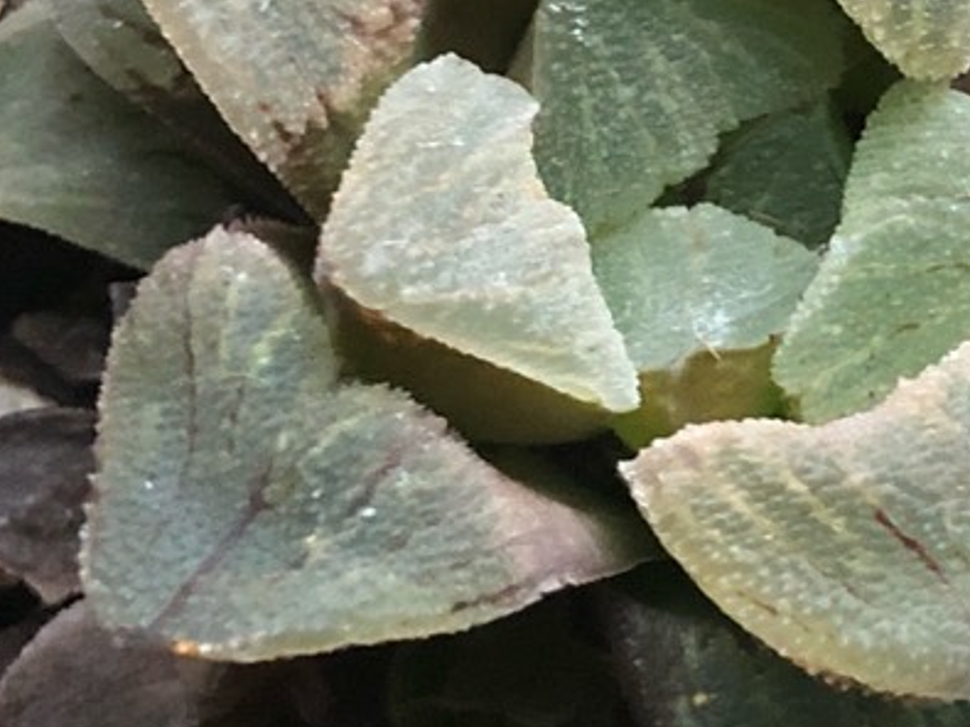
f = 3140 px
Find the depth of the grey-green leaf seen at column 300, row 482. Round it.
Roughly 11 centimetres from the viewpoint.
